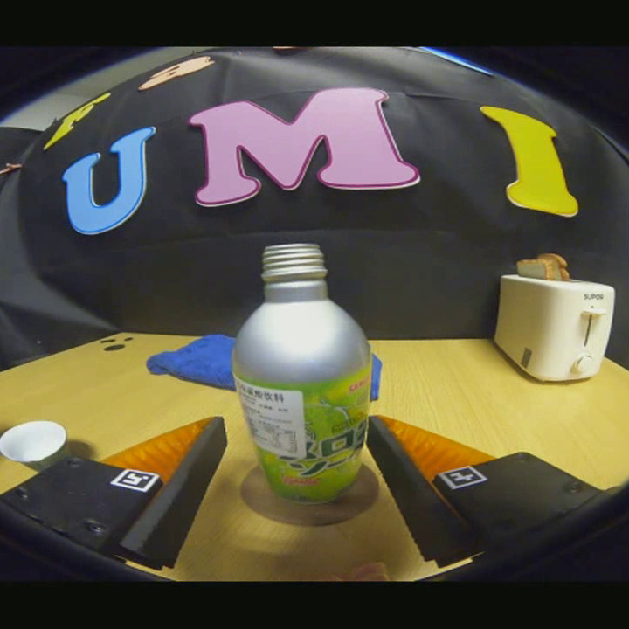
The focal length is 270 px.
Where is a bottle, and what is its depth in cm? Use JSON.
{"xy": [302, 348], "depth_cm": 9.5}
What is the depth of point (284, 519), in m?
0.120
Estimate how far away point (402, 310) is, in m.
0.424
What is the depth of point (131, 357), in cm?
42.4
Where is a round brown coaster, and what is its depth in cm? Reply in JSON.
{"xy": [298, 514], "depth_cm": 12.3}
